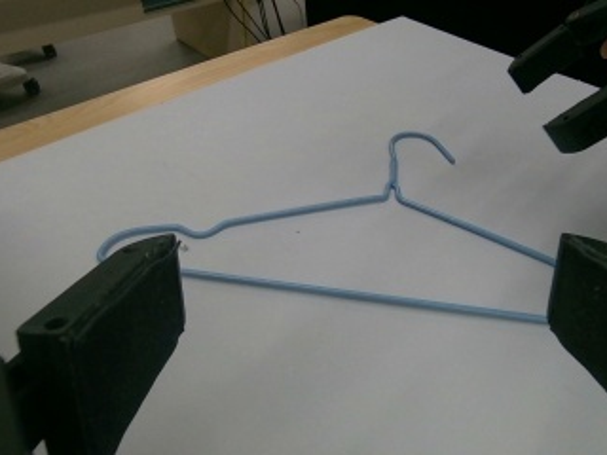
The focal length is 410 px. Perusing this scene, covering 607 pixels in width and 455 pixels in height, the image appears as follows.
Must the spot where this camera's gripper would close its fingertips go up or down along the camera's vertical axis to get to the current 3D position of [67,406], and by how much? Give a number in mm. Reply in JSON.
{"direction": "down", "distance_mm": 19}

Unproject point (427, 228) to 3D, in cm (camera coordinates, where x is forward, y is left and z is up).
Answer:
(30.6, -9.4, -0.1)

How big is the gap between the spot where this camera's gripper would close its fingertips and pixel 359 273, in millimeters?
168

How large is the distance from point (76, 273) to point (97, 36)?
6.723ft

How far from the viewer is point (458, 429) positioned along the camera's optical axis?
0.677ft

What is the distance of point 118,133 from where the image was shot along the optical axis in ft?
1.29

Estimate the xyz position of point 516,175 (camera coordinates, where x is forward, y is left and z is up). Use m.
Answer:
(0.349, -0.186, 0.045)

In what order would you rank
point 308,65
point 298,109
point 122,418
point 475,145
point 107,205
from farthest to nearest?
point 308,65, point 298,109, point 475,145, point 107,205, point 122,418

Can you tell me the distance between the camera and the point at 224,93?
0.45 m

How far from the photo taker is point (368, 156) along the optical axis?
369 millimetres

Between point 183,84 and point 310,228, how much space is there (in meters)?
0.30

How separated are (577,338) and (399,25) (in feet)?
1.97

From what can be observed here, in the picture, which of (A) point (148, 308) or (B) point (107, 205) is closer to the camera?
(A) point (148, 308)

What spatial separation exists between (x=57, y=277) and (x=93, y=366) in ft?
0.82

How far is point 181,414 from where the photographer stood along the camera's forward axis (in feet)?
0.70

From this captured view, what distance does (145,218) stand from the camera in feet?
1.03

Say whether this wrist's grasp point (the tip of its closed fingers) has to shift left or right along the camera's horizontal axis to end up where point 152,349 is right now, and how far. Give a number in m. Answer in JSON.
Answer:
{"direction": "left", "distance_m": 0.044}

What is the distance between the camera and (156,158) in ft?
1.21

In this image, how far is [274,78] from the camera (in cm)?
47.1

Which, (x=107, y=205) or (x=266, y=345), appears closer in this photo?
(x=266, y=345)

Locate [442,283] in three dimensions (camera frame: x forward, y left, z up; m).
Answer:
(0.271, -0.093, -0.037)

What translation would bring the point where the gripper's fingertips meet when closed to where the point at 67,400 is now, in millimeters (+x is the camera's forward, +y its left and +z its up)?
(-52, 49, -18)

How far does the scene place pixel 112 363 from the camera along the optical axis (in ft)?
0.23

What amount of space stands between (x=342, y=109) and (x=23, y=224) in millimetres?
298

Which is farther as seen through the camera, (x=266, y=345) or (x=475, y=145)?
(x=475, y=145)

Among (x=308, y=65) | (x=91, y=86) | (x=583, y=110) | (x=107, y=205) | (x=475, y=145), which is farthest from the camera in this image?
(x=91, y=86)

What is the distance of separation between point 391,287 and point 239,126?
226 mm
